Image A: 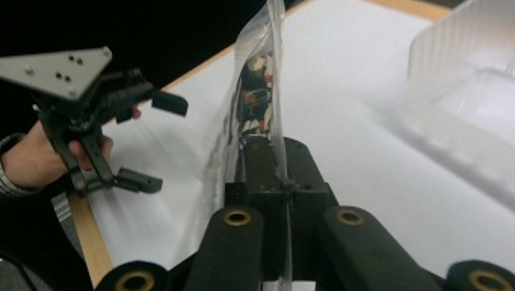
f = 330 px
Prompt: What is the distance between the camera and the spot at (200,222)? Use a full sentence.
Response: The range from the camera to the spot at (200,222) is 336 mm.

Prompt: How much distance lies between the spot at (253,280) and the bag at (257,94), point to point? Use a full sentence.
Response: The spot at (253,280) and the bag at (257,94) are 104 mm apart.

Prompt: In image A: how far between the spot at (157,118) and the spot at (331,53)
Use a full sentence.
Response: Between the spot at (157,118) and the spot at (331,53), the distance is 258 mm.

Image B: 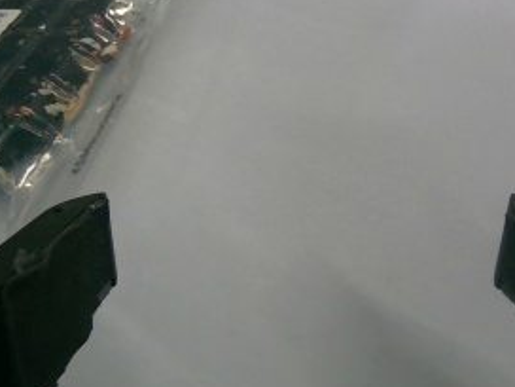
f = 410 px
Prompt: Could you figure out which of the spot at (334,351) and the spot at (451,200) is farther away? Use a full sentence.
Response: Out of the spot at (334,351) and the spot at (451,200), the one further from the camera is the spot at (451,200).

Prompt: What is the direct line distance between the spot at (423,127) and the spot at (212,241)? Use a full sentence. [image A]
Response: The spot at (212,241) lies at a distance from the spot at (423,127) of about 325 mm.

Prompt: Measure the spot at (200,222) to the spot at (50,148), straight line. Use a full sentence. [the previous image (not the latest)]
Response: In the real scene, the spot at (200,222) and the spot at (50,148) are separated by 162 mm, point to point.

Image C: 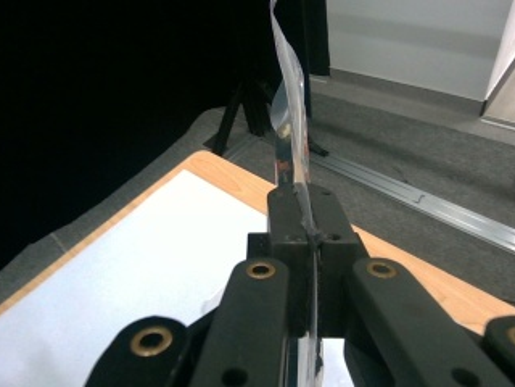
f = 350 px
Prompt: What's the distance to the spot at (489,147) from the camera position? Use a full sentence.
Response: The spot at (489,147) has a depth from the camera of 1332 mm.

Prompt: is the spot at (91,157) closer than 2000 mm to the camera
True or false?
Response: true

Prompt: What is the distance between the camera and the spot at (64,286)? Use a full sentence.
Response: The distance from the camera to the spot at (64,286) is 484 mm.

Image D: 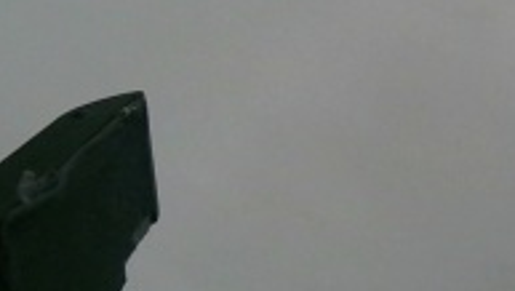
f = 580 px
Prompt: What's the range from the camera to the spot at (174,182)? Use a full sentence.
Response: In this image, the depth of the spot at (174,182) is roughly 221 mm.

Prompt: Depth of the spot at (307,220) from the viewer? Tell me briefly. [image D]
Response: The spot at (307,220) is at a depth of 202 mm.

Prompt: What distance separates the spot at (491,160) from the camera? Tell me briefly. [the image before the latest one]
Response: The spot at (491,160) sits 1288 mm from the camera.

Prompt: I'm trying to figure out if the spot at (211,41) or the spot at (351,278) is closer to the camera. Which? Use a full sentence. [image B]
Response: Between the spot at (211,41) and the spot at (351,278), the one more in the foreground is the spot at (351,278).

